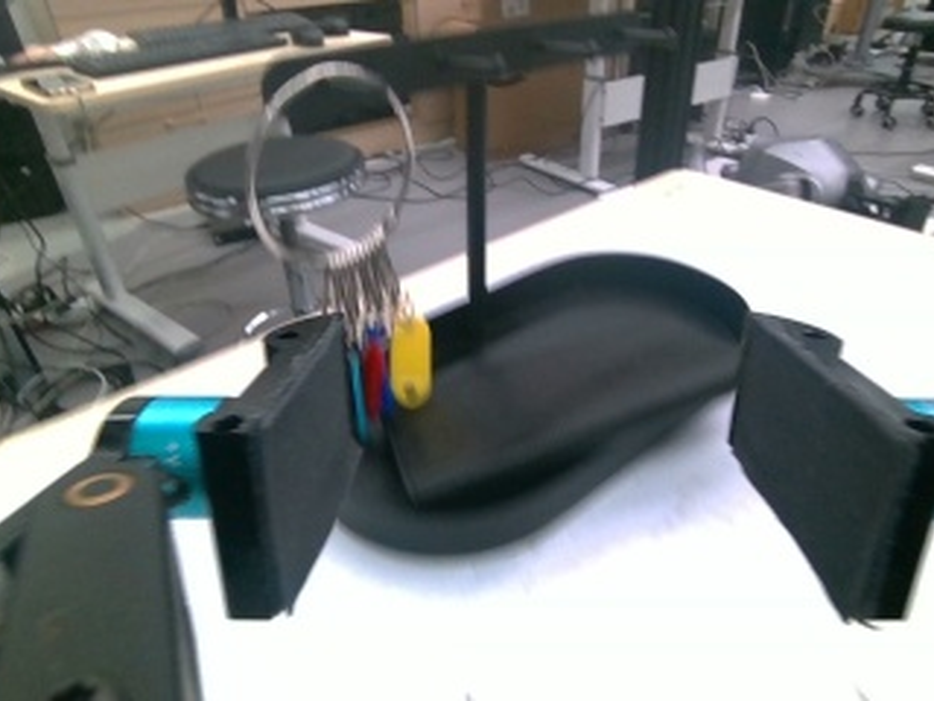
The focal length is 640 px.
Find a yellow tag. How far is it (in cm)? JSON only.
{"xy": [413, 334], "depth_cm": 34.0}
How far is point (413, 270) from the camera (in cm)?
189.9
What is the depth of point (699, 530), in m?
0.300
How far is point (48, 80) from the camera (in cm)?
116.5
